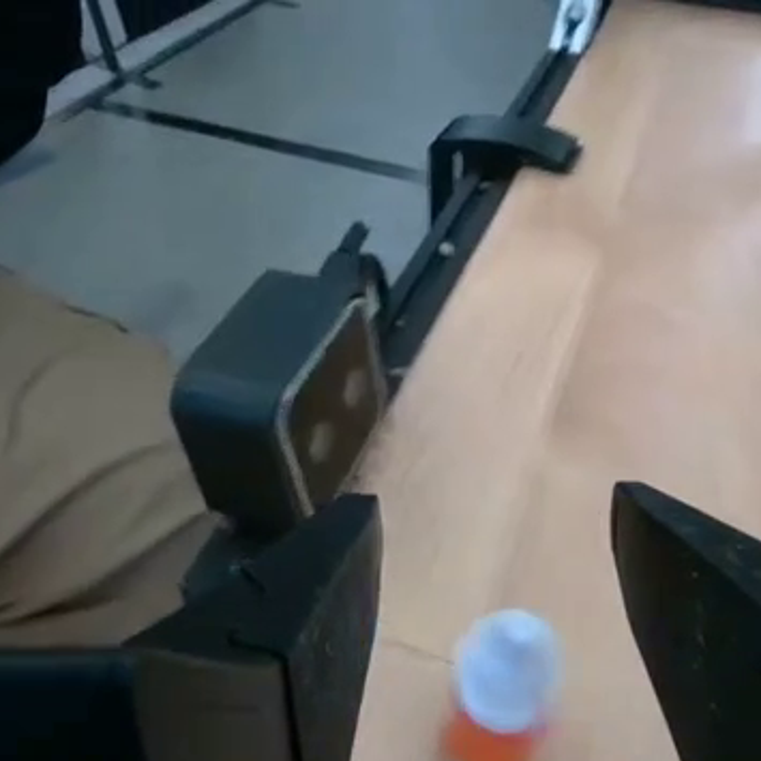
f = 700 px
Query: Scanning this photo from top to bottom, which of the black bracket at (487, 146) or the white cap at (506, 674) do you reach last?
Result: the white cap
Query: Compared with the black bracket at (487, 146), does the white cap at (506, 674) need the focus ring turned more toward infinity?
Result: no
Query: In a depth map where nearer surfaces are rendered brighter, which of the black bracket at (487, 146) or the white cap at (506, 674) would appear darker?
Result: the black bracket
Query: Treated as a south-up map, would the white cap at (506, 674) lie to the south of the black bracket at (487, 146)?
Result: no
